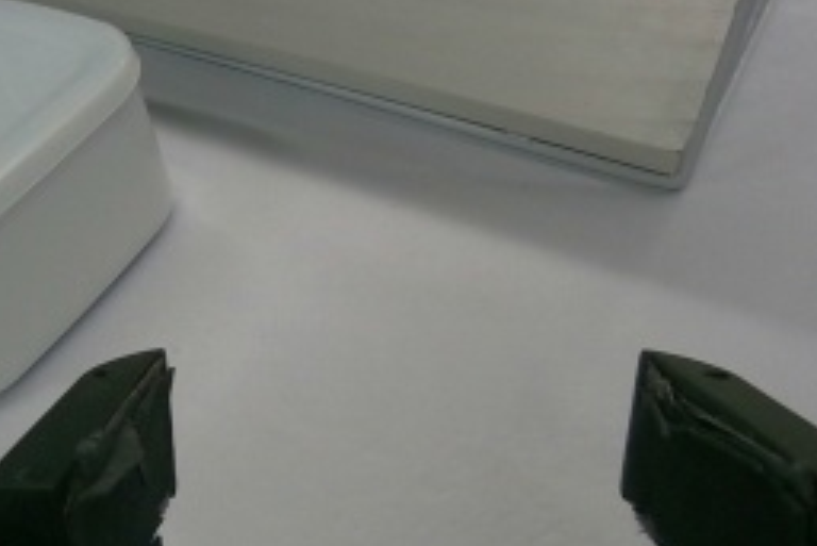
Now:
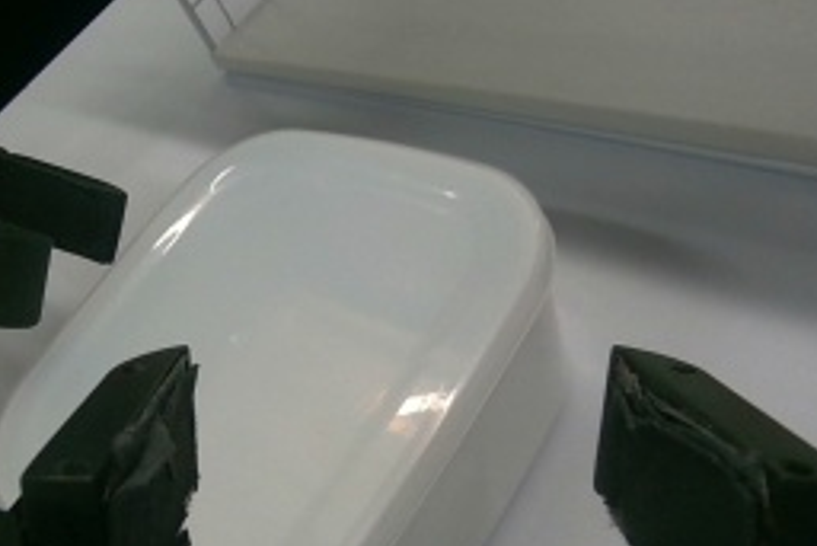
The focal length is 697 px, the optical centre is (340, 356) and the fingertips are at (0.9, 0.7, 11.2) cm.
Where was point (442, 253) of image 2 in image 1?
[58, 67]
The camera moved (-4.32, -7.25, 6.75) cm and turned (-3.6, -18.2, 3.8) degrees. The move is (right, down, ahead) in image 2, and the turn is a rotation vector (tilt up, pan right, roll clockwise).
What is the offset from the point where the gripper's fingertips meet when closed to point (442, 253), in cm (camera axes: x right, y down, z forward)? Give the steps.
In image 1: (58, 67)
Lens distortion: small
Corrected for the turn = (58, 67) rotated by (3.6, 18.2, -3.8) degrees = (271, 50)
Disparity in y = 50 - 253 = -203 px
Pixels from centre = 50 - 356 = -306 px
Depth = (focal length · move down - pixels from centre · move ahead) / disparity = (697 · (-7.25) - (-306) · 6.75) / (-203) = (-5053.25 - (-2065.5)) / (-203) = -2987.75 / (-203) = 14.7 cm
Right of the camera = (x - centre x) · depth / focal length = (442 - 340) · 14.7 / 697 = 2.2 cm
Down from the camera = (y - centre y) · depth / focal length = (253 - 356) · 14.7 / 697 = -2.2 cm
From the fingertips = (right, down, depth) - fingertips = (2.2, -2.2, 14.7) - (0.9, 0.7, 11.2) = (1.3, -2.9, 3.5) cm
Between the fingers? no
